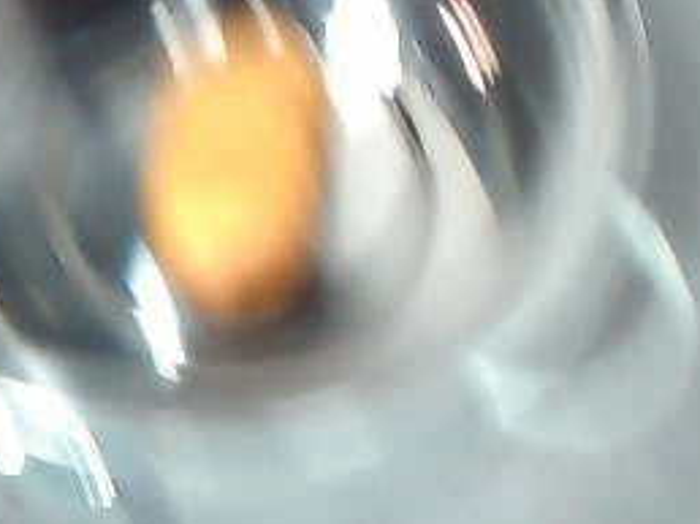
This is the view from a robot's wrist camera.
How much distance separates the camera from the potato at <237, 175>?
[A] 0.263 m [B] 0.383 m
B
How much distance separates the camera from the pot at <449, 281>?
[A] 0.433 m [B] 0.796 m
A
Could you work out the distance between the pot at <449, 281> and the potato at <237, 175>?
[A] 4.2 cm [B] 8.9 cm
B
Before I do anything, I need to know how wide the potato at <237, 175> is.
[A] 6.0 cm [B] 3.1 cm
A
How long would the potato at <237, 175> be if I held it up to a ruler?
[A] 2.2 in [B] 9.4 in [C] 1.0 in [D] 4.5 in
D
